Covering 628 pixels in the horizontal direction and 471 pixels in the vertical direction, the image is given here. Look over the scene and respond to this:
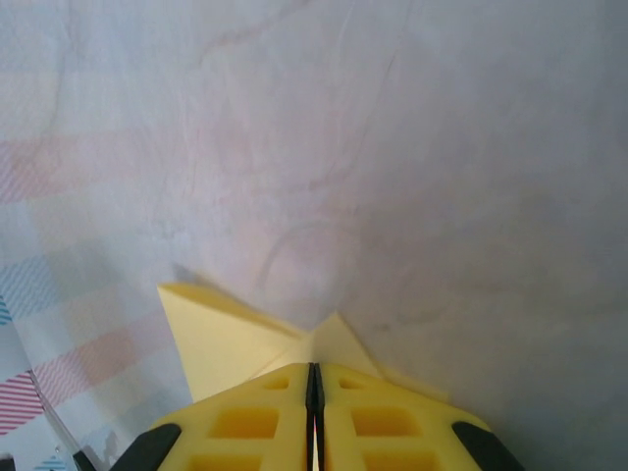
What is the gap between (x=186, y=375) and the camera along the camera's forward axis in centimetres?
14.1

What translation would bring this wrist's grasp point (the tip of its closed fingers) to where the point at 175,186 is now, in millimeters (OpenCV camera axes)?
(-41, -50, 19)

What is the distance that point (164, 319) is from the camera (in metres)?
0.150

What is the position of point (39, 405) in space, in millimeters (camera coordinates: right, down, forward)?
(-437, 274, 619)

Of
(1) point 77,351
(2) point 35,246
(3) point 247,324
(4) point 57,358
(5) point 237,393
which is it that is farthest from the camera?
(4) point 57,358

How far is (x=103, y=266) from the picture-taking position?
180 mm

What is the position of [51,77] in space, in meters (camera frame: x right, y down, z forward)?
(-0.101, -0.063, 0.149)

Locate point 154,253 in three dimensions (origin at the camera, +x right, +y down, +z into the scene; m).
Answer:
(-0.055, 0.006, 0.137)

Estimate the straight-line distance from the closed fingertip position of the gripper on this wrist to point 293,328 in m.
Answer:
0.014

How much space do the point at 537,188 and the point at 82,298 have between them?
24.3 centimetres

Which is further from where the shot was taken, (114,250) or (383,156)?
(114,250)

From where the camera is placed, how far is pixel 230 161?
0.091 meters

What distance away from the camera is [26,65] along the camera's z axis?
0.537ft

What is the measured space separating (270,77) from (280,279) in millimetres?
45

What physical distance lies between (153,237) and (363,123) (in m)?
0.095

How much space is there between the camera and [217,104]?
3.44 inches

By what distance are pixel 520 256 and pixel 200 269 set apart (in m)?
0.090

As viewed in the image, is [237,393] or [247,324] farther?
[247,324]

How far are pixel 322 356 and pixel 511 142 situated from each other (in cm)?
6.2

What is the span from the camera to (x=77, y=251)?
0.665ft

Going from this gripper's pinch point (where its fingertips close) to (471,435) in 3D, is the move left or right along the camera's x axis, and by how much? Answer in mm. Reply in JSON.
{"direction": "right", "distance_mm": 23}

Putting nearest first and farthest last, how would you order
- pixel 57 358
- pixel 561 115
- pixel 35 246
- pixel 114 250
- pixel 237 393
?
pixel 561 115, pixel 237 393, pixel 114 250, pixel 35 246, pixel 57 358

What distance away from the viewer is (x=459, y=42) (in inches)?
1.98

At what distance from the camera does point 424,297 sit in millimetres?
67

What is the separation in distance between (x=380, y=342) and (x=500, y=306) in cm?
2.7

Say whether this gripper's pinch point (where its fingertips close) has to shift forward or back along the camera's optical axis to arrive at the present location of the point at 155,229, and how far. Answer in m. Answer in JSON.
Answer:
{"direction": "forward", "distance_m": 0.037}

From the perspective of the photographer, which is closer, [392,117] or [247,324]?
[392,117]
